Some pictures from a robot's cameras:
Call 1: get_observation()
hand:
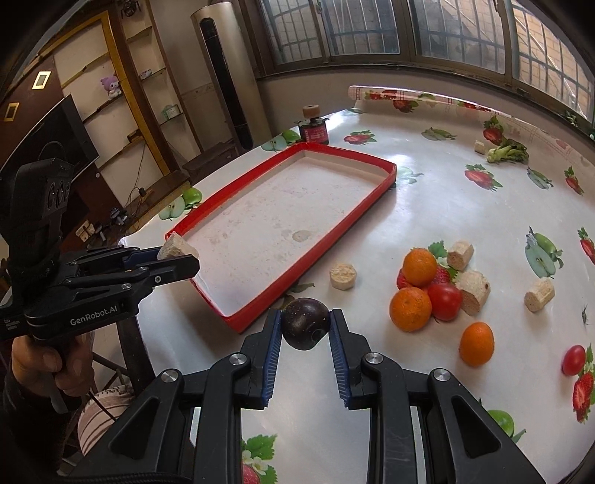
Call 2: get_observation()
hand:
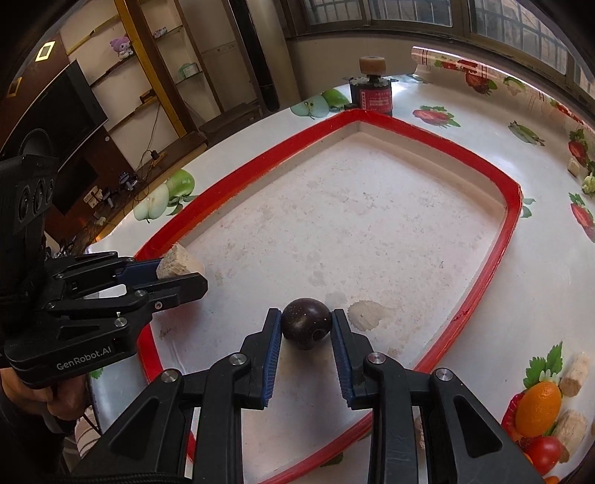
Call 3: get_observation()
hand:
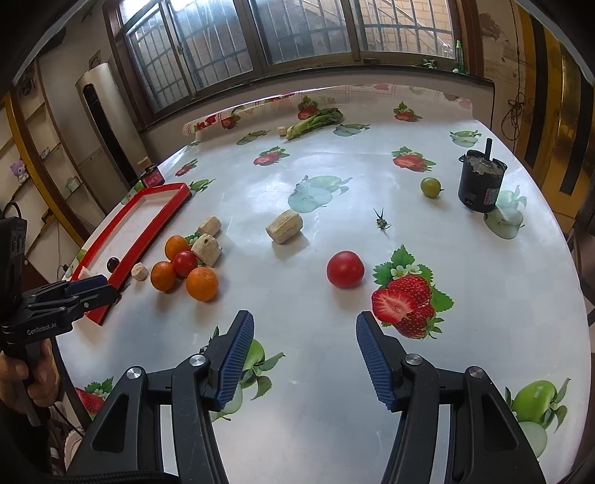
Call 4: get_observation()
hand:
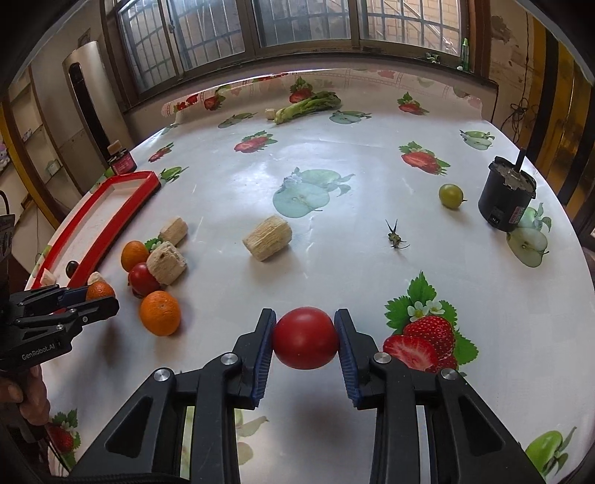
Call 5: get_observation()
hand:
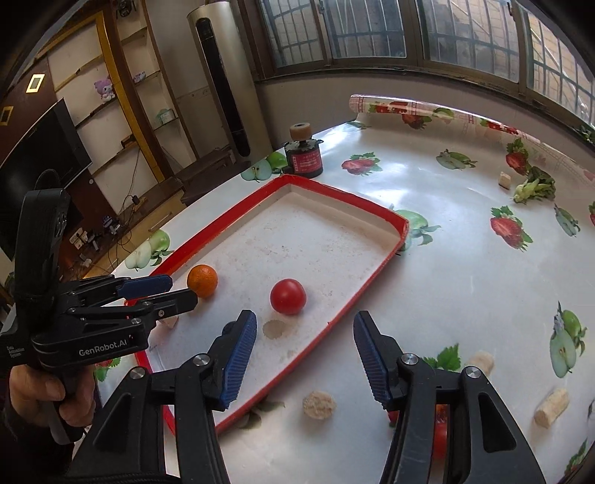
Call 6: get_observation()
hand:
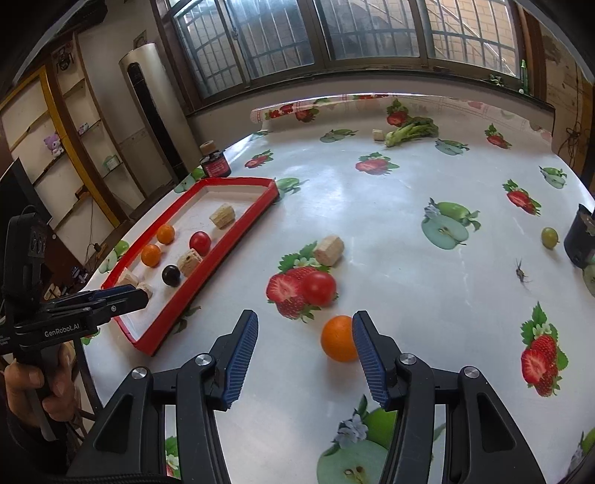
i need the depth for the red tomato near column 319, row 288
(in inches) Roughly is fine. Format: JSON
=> {"estimate_in": 8}
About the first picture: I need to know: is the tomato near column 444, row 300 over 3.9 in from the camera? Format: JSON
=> {"estimate": true}
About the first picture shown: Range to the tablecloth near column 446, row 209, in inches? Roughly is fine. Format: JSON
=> {"estimate_in": 10}
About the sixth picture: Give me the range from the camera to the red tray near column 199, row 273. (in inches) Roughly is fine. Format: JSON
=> {"estimate_in": 10}
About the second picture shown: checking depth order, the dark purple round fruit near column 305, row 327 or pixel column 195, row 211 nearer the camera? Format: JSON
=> {"estimate": "dark purple round fruit near column 305, row 327"}
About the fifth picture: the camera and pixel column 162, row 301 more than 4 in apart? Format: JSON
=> {"estimate": true}
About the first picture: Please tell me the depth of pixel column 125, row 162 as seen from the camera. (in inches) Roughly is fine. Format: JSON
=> {"estimate_in": 56}
